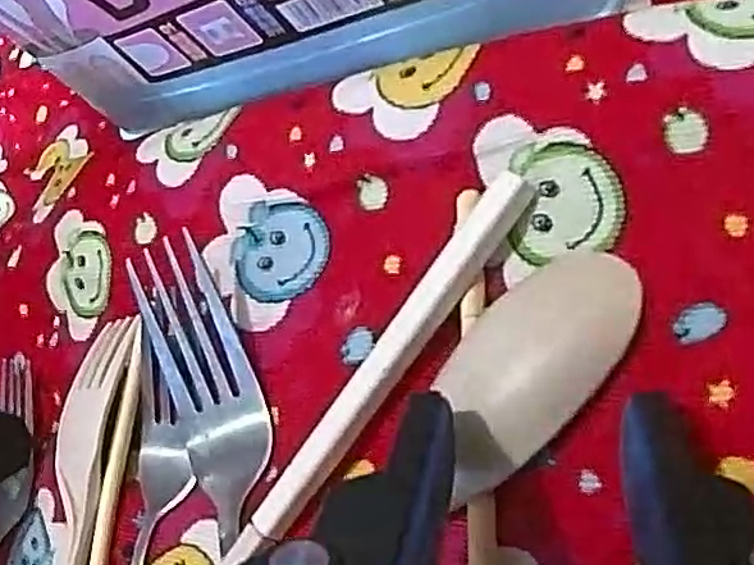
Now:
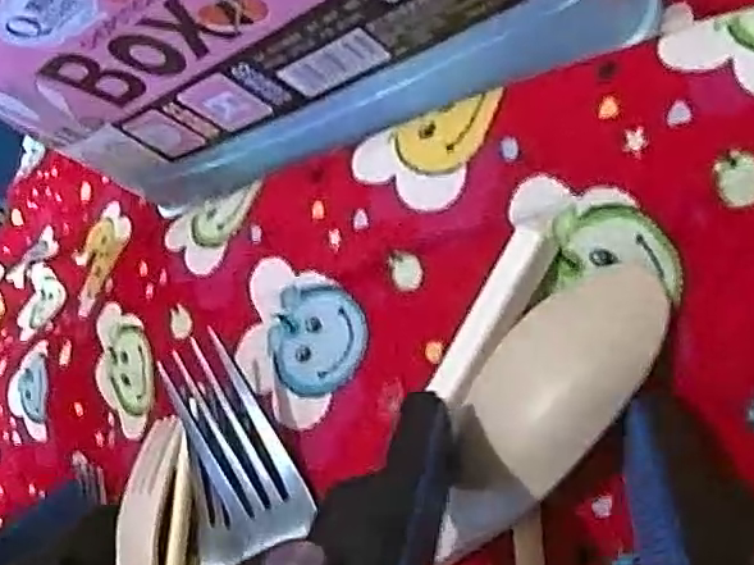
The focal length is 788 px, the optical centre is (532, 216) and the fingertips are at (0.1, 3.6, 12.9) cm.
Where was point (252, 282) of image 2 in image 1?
[222, 195]
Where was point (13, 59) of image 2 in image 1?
out of view
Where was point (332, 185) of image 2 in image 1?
[311, 112]
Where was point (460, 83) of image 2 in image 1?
[441, 37]
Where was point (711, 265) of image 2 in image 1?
[652, 200]
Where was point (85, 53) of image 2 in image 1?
out of view
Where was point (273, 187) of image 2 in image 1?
[252, 112]
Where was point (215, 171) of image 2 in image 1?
[192, 95]
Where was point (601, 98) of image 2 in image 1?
[568, 55]
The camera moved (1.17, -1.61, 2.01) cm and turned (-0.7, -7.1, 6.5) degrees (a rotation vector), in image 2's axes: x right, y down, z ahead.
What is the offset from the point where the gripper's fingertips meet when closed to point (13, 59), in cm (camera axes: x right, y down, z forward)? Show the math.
In image 1: out of view, so can't triangulate
Estimated depth ≈ 16.3 cm
Right of the camera ≈ -13.0 cm
Down from the camera ≈ -3.9 cm
From the fingertips = (right, down, depth) - fingertips = (-13.0, -3.9, 16.3) - (0.1, 3.6, 12.9) = (-13.1, -7.5, 3.4) cm
Between the fingers? no
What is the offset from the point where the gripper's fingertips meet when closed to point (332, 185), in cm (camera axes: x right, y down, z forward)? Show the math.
In image 1: (311, 112)
Lens distortion: small
Corrected for the turn = (311, 112) rotated by (0.7, 7.1, -6.5) degrees = (402, 125)
Shift in x = 402 - 332 = 70 px
Pixels from centre = 402 - 532 = -130 px
Depth = (focal length · move right - pixels from centre · move ahead) / shift = (788 · 1.17 - (-130) · 2.01) / 70 = (921.96 - (-261.3)) / 70 = 1183.26 / 70 = 16.9 cm
Right of the camera = (x - centre x) · depth / focal length = (332 - 532) · 16.9 / 788 = -4.3 cm
Down from the camera = (y - centre y) · depth / focal length = (185 - 216) · 16.9 / 788 = -0.7 cm
From the fingertips = (right, down, depth) - fingertips = (-4.3, -0.7, 16.9) - (0.1, 3.6, 12.9) = (-4.4, -4.3, 4.0) cm
Between the fingers? no
